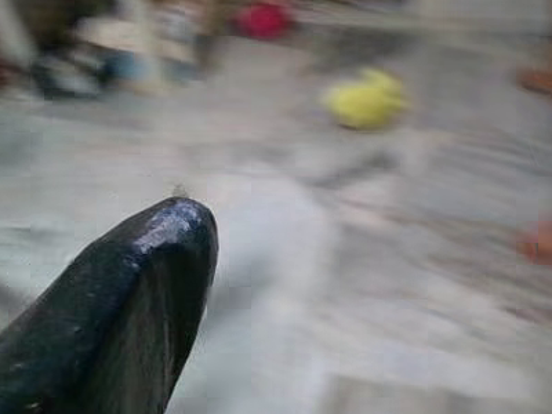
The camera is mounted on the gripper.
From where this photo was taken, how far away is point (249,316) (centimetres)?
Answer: 99.0 cm
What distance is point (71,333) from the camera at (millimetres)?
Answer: 64 mm
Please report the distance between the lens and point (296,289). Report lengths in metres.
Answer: 1.023 m
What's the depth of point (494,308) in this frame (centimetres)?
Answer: 94.0 cm
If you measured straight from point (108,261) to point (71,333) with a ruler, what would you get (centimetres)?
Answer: 1.3 cm
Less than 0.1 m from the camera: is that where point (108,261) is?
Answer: yes
